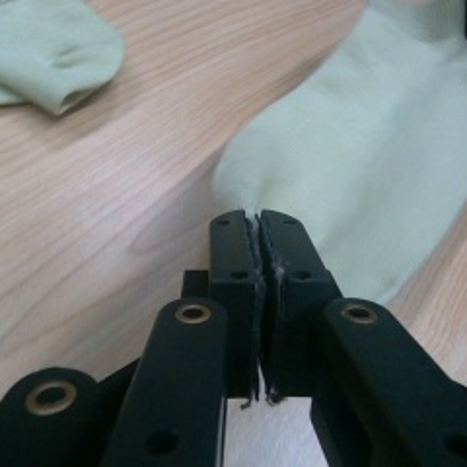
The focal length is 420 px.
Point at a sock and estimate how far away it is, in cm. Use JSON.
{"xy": [362, 156], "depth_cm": 15.5}
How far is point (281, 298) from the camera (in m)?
0.079
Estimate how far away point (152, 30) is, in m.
0.207
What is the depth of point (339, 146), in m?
0.154
